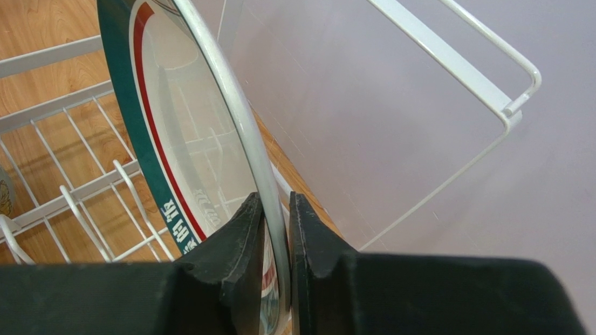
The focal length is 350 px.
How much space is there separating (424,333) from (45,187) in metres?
0.356

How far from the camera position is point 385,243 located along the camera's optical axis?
33.2 centimetres

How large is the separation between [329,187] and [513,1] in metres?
0.223

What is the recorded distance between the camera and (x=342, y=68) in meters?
0.283

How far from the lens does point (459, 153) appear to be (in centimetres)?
23.6

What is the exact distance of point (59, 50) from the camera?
244 millimetres

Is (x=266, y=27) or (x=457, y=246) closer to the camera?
(x=457, y=246)

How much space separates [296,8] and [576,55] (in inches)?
7.85

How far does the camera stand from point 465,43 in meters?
0.209

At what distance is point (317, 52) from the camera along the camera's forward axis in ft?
0.976

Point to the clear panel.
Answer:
[356,91]

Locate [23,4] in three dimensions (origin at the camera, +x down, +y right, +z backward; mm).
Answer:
(-187, -314, -372)

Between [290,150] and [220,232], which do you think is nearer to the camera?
[220,232]

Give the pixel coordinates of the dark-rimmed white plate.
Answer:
(178,131)

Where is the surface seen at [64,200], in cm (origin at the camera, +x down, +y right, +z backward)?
(2.3, -15.9, -22.6)

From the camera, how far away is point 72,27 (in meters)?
0.381

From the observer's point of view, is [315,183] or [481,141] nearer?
[481,141]

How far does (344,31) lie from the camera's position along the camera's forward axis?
0.877ft

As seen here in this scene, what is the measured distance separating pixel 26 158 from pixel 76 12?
199 mm
